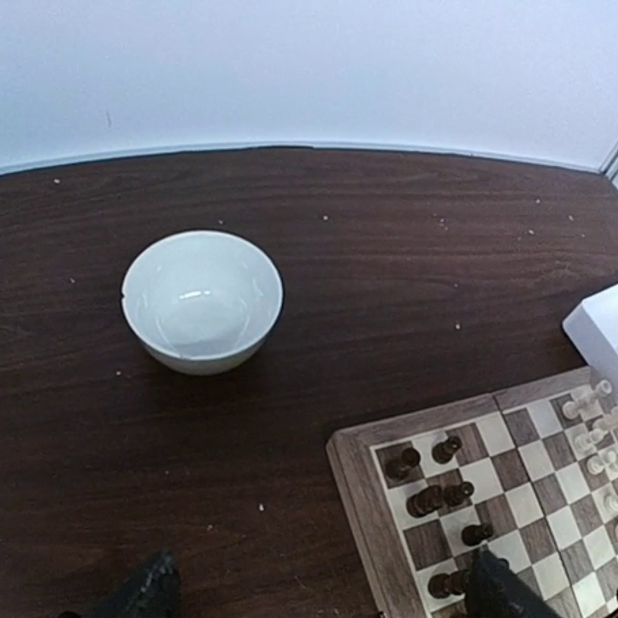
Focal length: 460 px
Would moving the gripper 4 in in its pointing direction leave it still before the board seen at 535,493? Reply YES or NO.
YES.

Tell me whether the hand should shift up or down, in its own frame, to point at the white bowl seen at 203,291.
In the gripper's own frame, pointing straight at the white bowl seen at 203,291 requires the gripper to move down.

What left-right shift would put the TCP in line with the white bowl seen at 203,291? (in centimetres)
Close to 9.9 cm to the left.

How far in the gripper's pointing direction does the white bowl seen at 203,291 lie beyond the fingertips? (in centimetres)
Close to 28.4 cm.

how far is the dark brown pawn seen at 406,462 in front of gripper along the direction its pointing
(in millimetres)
167 mm ahead.

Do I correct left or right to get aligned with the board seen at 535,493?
Right, as far as I can tell.

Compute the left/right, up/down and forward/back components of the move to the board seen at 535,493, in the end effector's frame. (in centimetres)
Using the gripper's own axes, the move from the fingertips to the board seen at 535,493 is 16.7 cm to the right, 15.6 cm down and 18.2 cm forward.

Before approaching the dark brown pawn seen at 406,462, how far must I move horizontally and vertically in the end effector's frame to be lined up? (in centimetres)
Shift 5.3 cm to the right and 10.4 cm down.

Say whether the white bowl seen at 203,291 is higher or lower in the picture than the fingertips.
The white bowl seen at 203,291 is higher in the picture.

